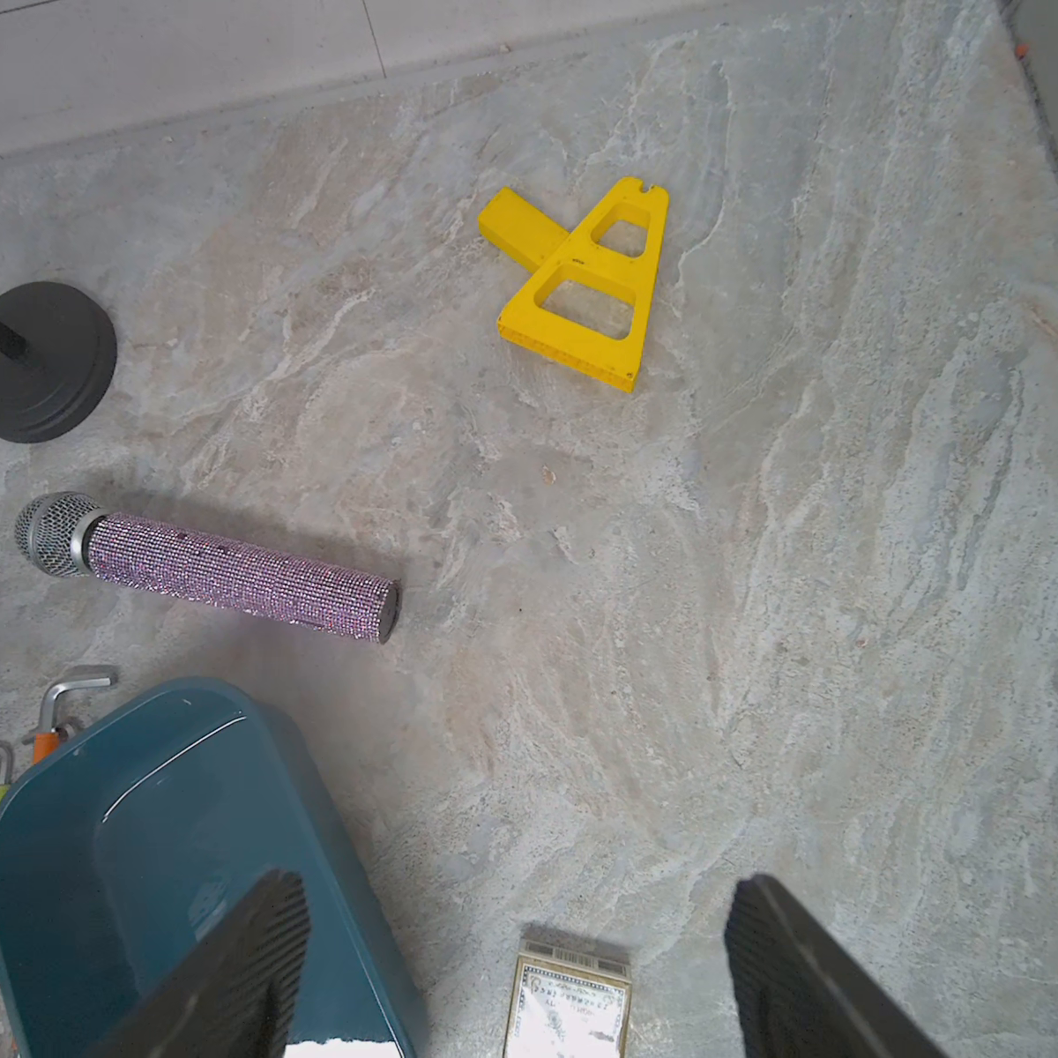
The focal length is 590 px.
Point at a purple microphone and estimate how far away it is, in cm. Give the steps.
Pixel: (78, 538)
Endpoints: (15, 523), (398, 603)
Span in the image = √((398 - 15)² + (603 - 523)²) = 391 px
True span ≈ 26.4 cm
Depth = focal length × true span / span in the image = 590 × 26.4 / 391 = 39.8 cm
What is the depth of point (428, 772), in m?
0.365
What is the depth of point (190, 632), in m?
0.405
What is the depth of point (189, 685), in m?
0.330
